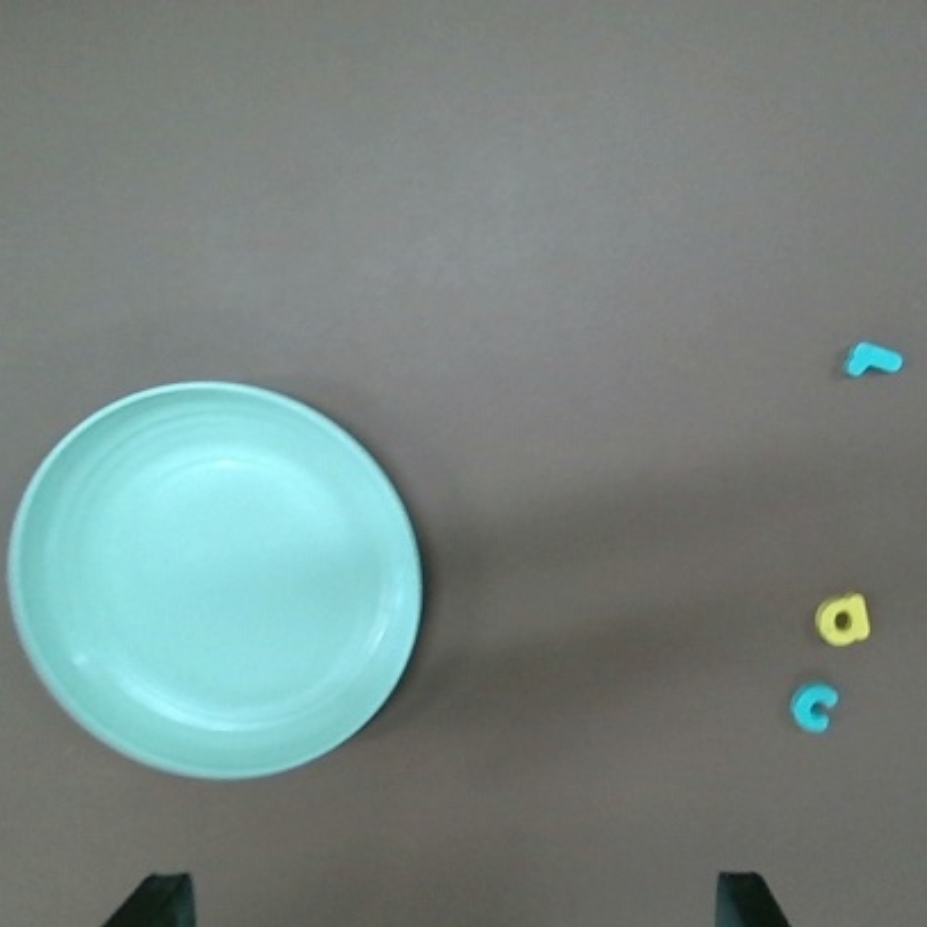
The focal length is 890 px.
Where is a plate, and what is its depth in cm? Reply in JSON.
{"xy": [215, 560], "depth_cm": 44.6}
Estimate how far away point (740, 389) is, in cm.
44.4
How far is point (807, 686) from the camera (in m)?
0.477
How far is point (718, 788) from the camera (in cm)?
48.8
